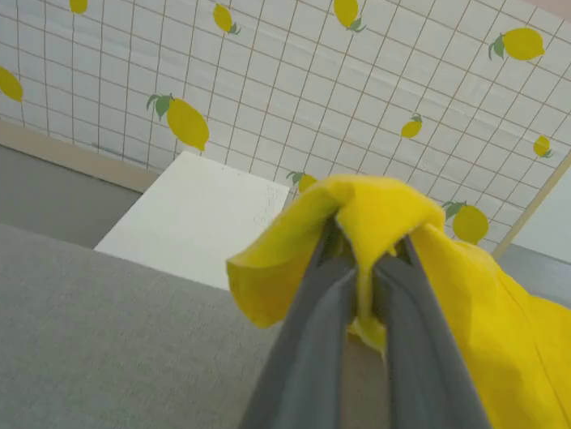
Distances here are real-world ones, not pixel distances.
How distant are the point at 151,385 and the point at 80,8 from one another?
65.4cm

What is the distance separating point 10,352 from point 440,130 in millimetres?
638

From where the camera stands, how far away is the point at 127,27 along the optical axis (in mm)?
670

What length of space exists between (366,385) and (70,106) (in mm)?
753

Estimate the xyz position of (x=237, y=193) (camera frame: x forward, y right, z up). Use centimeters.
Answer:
(75.1, -8.6, 4.1)

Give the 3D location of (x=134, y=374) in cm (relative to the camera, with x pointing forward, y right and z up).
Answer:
(25.0, -8.6, -9.1)

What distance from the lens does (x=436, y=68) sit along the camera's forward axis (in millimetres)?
605

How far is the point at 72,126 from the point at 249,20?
0.420 m

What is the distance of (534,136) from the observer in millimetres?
635

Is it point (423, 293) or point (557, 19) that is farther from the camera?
point (557, 19)

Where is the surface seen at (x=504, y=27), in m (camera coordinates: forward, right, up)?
(0.546, 0.337, 0.289)

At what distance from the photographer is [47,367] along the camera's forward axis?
241 mm

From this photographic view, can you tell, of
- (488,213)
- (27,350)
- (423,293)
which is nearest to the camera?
(423,293)

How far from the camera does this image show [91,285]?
29.3cm

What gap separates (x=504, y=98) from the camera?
60.7cm

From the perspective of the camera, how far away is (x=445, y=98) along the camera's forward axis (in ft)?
2.069

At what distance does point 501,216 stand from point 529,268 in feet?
1.294

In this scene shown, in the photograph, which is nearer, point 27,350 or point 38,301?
point 27,350

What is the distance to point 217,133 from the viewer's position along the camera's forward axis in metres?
0.759

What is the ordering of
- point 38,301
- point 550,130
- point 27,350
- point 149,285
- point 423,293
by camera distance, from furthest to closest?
point 550,130
point 149,285
point 38,301
point 27,350
point 423,293

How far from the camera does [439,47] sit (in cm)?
58.4

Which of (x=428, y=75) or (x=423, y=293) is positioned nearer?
(x=423, y=293)

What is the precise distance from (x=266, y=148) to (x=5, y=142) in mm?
538
